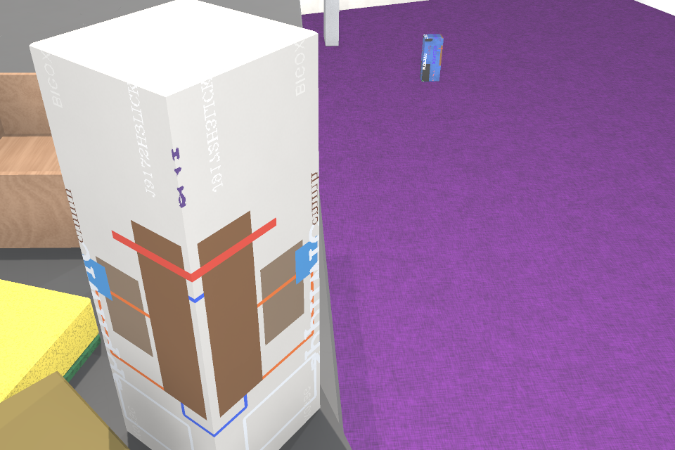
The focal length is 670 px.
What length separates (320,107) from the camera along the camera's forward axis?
280.9 centimetres

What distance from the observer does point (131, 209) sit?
0.230 meters

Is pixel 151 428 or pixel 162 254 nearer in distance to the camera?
pixel 162 254

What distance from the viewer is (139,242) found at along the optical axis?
23.7 centimetres

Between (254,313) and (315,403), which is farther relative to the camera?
(315,403)

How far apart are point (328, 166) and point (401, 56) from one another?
1148 millimetres

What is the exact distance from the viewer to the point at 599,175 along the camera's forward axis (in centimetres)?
237.2

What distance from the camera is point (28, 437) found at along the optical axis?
26.0 centimetres

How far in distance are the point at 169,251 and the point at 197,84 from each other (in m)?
0.060

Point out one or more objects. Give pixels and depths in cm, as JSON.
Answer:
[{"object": "box", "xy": [196, 215], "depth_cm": 21.7}]

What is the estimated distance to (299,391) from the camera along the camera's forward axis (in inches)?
12.60

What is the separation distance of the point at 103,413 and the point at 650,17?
420.0cm

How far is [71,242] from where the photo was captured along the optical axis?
454 millimetres

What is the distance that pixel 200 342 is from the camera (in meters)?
0.243

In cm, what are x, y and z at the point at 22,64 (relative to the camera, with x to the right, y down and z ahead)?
(-34.3, -17.5, 73.4)

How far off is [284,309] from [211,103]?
107 mm

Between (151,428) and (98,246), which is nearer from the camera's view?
(98,246)

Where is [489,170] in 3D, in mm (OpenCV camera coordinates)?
(540, -193, 2393)
